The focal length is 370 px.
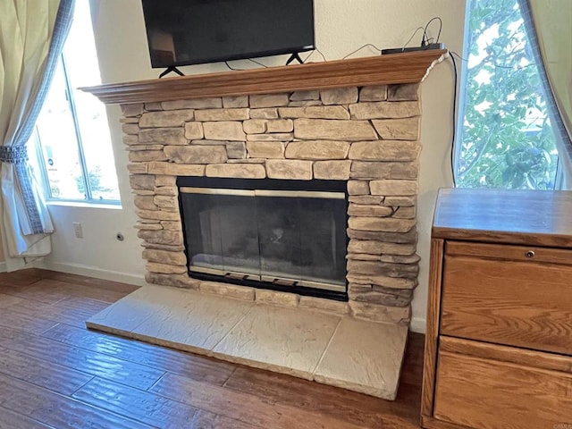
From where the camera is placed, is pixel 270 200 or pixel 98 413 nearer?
pixel 98 413

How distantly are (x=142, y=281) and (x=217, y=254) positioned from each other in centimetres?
70

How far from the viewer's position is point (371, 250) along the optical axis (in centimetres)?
188

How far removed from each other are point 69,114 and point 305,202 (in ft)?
6.35

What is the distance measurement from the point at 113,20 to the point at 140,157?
2.69 ft

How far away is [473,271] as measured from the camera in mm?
1123

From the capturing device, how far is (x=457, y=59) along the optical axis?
1.60 meters

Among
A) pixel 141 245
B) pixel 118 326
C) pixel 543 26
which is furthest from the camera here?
pixel 141 245

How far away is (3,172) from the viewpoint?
2.67m

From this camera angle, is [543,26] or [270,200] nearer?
[543,26]

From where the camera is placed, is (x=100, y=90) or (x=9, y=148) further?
(x=9, y=148)

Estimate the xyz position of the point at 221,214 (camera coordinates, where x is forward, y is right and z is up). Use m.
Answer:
(2.25, -0.40, 0.00)

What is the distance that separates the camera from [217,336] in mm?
1897

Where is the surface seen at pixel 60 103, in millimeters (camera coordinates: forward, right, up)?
(2695, -1654, 815)

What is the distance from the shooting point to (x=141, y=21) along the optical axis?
2131mm

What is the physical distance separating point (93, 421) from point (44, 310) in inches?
47.2

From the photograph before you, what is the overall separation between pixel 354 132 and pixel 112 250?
1982 millimetres

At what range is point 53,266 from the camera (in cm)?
301

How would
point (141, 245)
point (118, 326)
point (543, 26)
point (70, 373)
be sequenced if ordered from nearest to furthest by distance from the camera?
point (543, 26), point (70, 373), point (118, 326), point (141, 245)

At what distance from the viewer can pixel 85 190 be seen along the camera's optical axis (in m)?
2.80

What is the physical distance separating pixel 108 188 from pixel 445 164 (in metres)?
2.29

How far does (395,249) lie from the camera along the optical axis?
184 cm

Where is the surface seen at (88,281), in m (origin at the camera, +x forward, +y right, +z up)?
(2.77, -1.48, -0.50)
